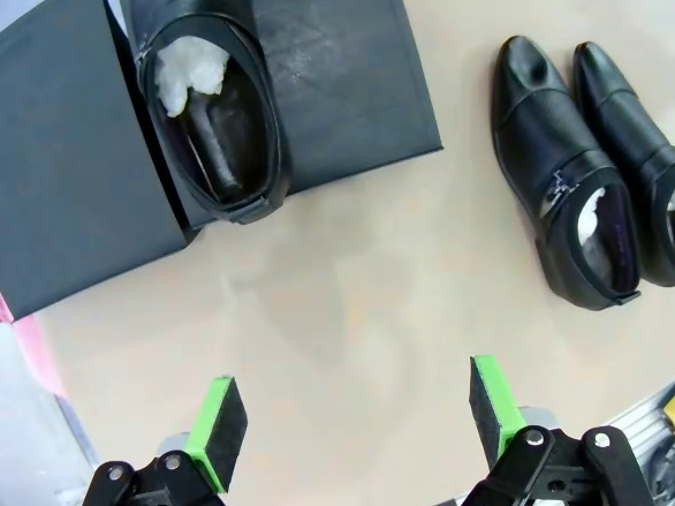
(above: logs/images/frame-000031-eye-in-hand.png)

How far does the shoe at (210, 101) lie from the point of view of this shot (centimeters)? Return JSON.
{"answer_cm": 27.0}
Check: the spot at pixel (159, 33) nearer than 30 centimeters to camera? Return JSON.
{"answer": true}
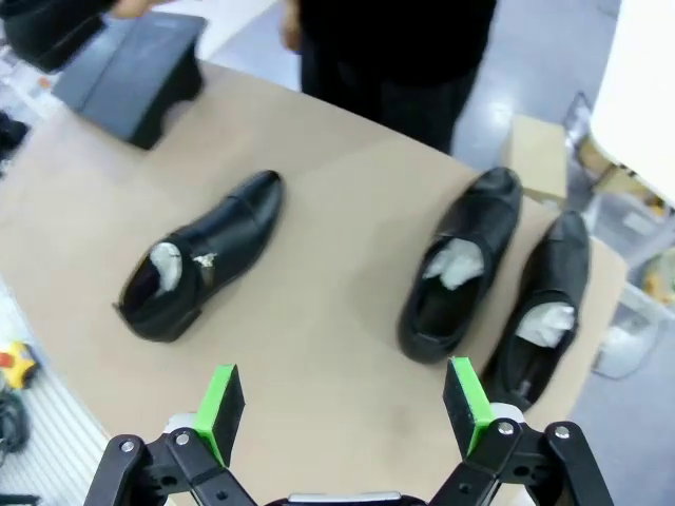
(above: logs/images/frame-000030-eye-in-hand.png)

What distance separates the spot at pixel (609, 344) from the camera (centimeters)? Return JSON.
{"answer_cm": 118.5}
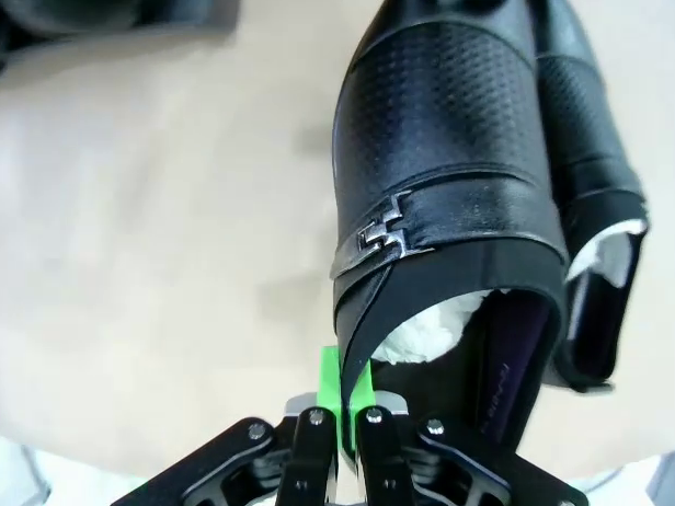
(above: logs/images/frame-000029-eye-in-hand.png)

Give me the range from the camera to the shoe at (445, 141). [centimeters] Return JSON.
{"answer_cm": 12.2}
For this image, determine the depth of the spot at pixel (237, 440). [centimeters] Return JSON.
{"answer_cm": 9.1}
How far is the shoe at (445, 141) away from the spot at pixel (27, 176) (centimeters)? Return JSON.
{"answer_cm": 31.1}
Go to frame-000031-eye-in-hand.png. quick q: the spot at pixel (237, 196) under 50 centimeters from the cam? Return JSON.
{"answer": true}
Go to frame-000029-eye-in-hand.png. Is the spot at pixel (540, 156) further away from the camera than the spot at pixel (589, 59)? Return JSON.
{"answer": false}
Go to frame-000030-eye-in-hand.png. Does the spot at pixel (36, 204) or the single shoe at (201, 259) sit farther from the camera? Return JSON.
{"answer": "spot at pixel (36, 204)"}
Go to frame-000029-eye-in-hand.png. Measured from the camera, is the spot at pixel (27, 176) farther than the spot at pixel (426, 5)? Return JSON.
{"answer": true}
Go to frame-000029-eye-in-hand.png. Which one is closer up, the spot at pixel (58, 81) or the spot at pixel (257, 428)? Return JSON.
{"answer": "spot at pixel (257, 428)"}
